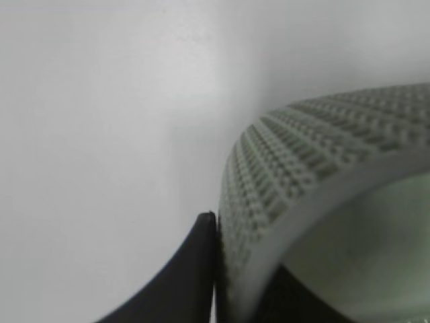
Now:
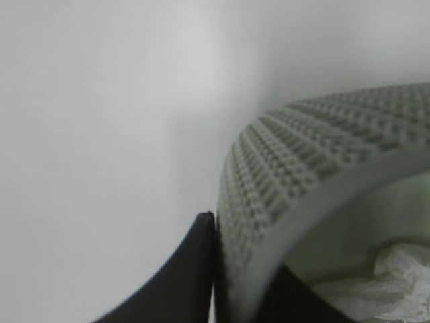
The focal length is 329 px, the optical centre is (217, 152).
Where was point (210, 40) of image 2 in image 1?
[159, 42]
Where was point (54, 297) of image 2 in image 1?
[29, 309]
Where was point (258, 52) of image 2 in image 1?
[206, 51]
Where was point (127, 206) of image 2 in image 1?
[93, 212]
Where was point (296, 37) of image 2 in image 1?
[240, 34]
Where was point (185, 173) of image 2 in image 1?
[146, 175]
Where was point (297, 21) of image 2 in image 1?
[240, 19]
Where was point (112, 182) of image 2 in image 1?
[76, 188]
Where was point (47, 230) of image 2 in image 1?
[17, 241]
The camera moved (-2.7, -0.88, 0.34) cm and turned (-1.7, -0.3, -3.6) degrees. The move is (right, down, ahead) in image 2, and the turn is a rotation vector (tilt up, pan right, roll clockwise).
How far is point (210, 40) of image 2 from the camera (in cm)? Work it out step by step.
Match in image 1: (159, 42)
Lens distortion: small
With the camera's turn undone = (159, 42) rotated by (1.7, 0.3, 3.6) degrees = (168, 28)
Disparity in x = 168 - 210 = -42 px
Pixels from centre = 168 - 217 = -49 px
Depth = (focal length * move right - pixels from centre * move ahead) / disparity = (329 * (-2.7) - (-49) * 0.34) / (-42) = (-888.3 - (-16.66)) / (-42) = -871.64 / (-42) = 20.8 cm
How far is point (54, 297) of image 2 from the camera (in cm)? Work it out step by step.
Match in image 1: (29, 309)
Lens distortion: small
With the camera's turn undone = (29, 309) rotated by (1.7, 0.3, 3.6) degrees = (25, 285)
Disparity in x = 25 - 54 = -29 px
Pixels from centre = 25 - 217 = -192 px
Depth = (focal length * move right - pixels from centre * move ahead) / disparity = (329 * (-2.7) - (-192) * 0.34) / (-29) = (-888.3 - (-65.28)) / (-29) = -823.02 / (-29) = 28.4 cm
